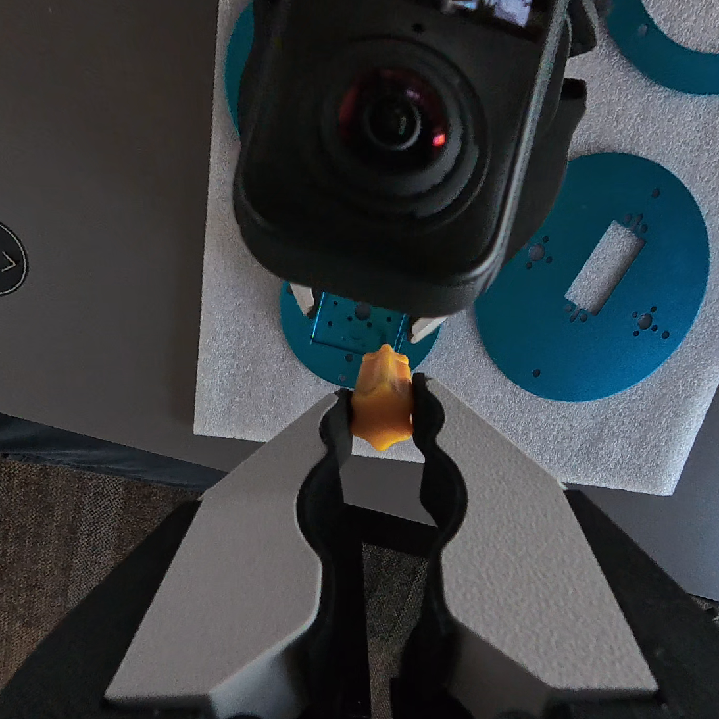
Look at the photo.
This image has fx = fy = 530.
> distance camera the spot at x=349, y=237
Use millimetres. Tell me briefly.
83 millimetres.
> distance camera the bracket located at x=351, y=326
Use millimetres. Tell me briefly.
270 millimetres.
> distance camera the orange-handled screwdriver located at x=380, y=395
Use millimetres. Tell me briefly.
128 millimetres.
> distance camera the spot at x=329, y=104
Use millimetres. Tell me briefly.
82 millimetres.
